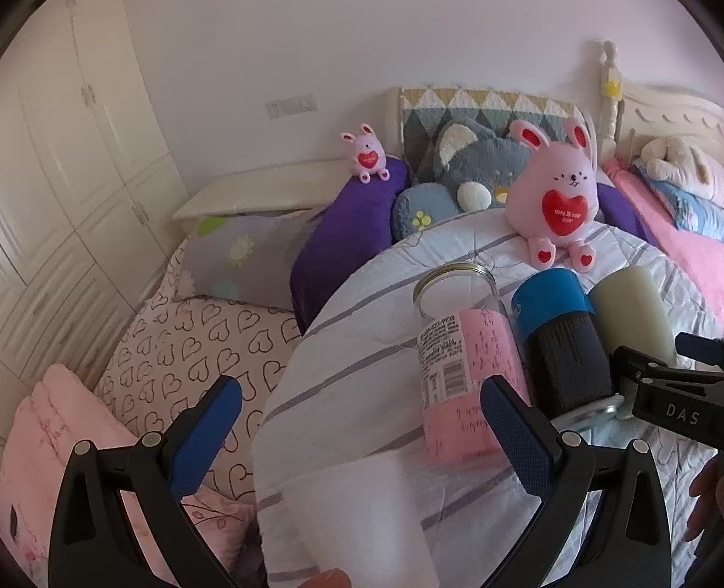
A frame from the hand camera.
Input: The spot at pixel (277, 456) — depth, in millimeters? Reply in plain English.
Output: The camera sees the spot at pixel (277, 456) at a depth of 183 mm.
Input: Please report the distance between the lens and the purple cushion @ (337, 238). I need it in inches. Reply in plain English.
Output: In this image, the depth of the purple cushion @ (337, 238) is roughly 23.5 in.
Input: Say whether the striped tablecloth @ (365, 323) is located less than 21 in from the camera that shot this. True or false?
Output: true
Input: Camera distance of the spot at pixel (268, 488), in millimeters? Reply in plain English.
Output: Looking through the camera, the spot at pixel (268, 488) is about 168 mm away.
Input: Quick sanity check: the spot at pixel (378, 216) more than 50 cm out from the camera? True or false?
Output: true
